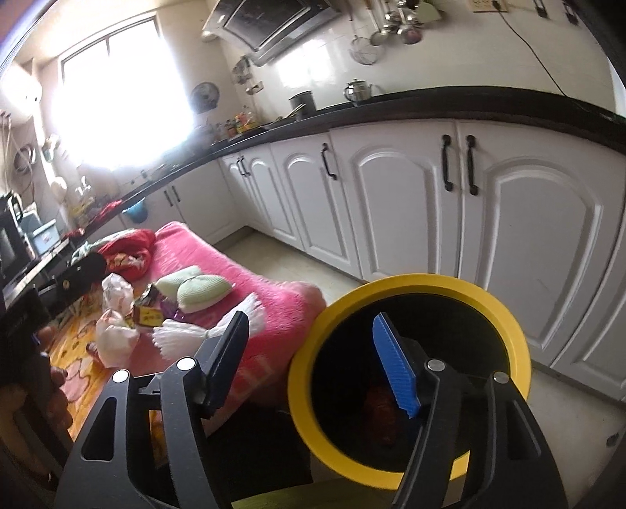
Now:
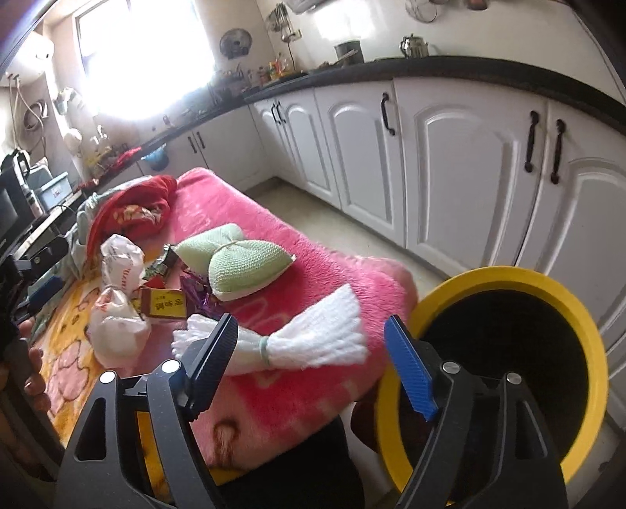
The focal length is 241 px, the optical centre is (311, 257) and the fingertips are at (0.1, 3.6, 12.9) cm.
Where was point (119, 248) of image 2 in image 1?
[115, 283]
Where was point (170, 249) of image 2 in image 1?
[152, 286]
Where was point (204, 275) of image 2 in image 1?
[175, 299]
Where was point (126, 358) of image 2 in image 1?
[122, 356]
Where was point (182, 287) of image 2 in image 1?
[161, 308]
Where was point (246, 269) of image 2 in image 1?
[200, 292]
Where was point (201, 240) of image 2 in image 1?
[173, 276]
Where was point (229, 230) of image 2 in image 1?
[192, 269]
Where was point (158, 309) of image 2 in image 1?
[144, 320]
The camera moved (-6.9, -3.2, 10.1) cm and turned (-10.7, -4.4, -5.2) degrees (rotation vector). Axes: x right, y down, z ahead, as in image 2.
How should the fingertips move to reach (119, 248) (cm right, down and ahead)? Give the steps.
Same point in image 1: (115, 283)
Lens distortion: too large to triangulate
Estimated depth ~ 22.4 cm
Right of the camera ~ -23.3 cm
Down from the camera ~ -1.2 cm
From the fingertips = (right, down, depth) - fingertips = (-23.3, -1.2, 22.4) - (0.1, 3.6, 12.9) = (-23.4, -4.8, 9.5) cm
Between the fingers? no
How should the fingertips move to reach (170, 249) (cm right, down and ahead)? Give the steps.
Same point in image 1: (152, 286)
Lens distortion: too large to triangulate
Estimated depth ~ 29.7 cm
Right of the camera ~ -19.8 cm
Down from the camera ~ -1.1 cm
From the fingertips = (right, down, depth) - fingertips = (-19.8, -1.1, 29.7) - (0.1, 3.6, 12.9) = (-19.9, -4.7, 16.8) cm
Between the fingers? no
